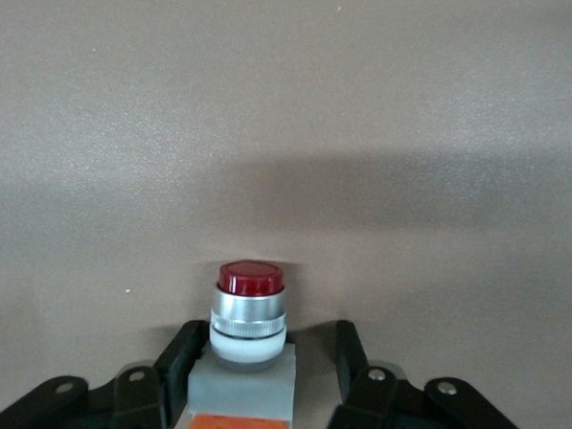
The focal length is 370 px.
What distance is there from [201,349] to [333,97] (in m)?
0.114

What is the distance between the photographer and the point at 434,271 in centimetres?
15.0

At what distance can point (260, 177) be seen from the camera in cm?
14.6

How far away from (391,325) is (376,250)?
0.033m

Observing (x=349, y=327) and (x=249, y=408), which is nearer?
(x=249, y=408)

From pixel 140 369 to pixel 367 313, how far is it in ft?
0.287

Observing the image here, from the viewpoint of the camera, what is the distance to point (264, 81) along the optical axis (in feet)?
0.464

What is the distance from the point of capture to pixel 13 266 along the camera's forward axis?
150 millimetres

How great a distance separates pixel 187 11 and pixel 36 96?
6.6 centimetres

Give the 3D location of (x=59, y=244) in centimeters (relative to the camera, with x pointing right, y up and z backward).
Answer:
(-9.0, -1.2, -14.9)

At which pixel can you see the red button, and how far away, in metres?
(251,317), 0.129 metres

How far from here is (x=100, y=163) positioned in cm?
14.5

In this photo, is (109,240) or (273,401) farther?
(109,240)

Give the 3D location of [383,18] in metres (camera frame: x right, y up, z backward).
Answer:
(0.037, 0.074, -0.139)

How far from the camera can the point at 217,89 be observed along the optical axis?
0.142m

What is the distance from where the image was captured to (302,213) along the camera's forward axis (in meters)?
0.148

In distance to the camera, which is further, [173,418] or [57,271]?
[57,271]

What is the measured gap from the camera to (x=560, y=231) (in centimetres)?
14.8
